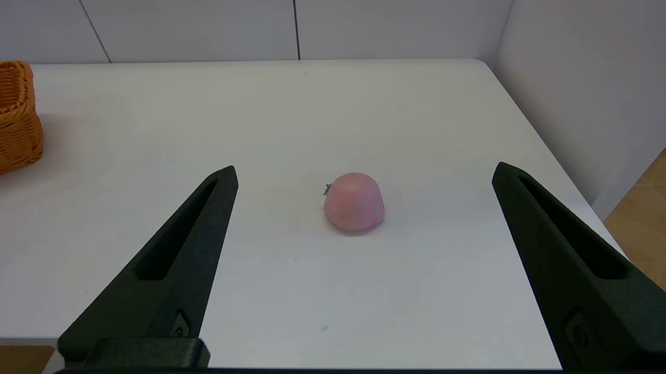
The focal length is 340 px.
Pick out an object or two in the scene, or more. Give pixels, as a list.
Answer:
- basket (15, 114)

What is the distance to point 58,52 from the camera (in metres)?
0.663

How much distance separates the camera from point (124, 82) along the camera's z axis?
1.979 ft

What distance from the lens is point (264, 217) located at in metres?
0.343

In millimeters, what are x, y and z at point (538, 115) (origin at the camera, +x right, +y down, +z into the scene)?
(311, -112, 508)

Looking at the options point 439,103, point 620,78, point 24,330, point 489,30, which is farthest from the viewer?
point 489,30

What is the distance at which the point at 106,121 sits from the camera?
503 millimetres

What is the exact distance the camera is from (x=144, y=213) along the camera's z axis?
353mm

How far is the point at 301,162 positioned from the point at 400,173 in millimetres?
120

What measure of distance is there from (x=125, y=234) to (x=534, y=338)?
0.371 m

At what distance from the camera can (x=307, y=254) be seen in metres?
0.307

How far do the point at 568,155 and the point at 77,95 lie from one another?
0.768 meters

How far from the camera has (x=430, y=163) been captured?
0.404 meters

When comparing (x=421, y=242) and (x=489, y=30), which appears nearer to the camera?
(x=421, y=242)

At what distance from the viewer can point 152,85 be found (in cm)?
58.9

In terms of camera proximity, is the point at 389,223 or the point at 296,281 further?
the point at 389,223

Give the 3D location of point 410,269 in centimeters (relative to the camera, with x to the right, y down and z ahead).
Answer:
(6.7, 7.0, 29.3)

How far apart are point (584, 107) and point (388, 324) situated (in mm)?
371
